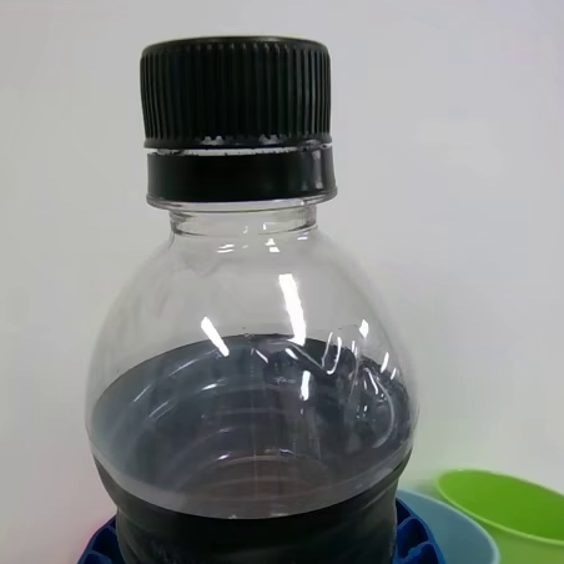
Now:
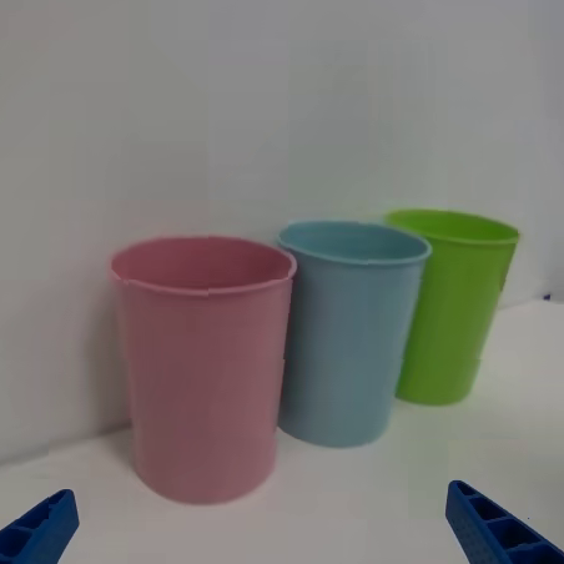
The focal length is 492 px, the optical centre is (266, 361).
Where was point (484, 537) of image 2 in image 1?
on the gripper
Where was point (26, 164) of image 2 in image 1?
[10, 405]
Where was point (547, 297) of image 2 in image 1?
out of view
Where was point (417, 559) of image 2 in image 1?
out of view
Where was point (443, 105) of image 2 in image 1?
[493, 359]
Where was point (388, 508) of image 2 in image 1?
out of view
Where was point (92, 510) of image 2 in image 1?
out of view
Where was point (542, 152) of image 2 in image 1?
out of view
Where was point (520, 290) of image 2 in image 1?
out of view
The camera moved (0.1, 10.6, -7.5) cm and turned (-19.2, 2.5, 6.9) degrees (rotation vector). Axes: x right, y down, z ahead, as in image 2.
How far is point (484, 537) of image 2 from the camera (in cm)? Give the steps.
In image 1: it moves with the camera, so can't triangulate
Depth ≈ 11.7 cm
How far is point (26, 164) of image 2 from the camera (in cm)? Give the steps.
In image 1: (10, 405)
Lens distortion: small
Without the rotation = (10, 405) rotated by (19.2, -2.5, -6.9) degrees = (-25, 271)
Parallax in y = 271 - 164 = 107 px
Pixels from centre = 271 - 361 = -90 px
Depth = (focal length × move down - pixels from centre × move ahead) / parallax = (492 × 10.6 - (-90) × (-7.5)) / 107 = (5215.2 - 675) / 107 = 4540.2 / 107 = 42.4 cm
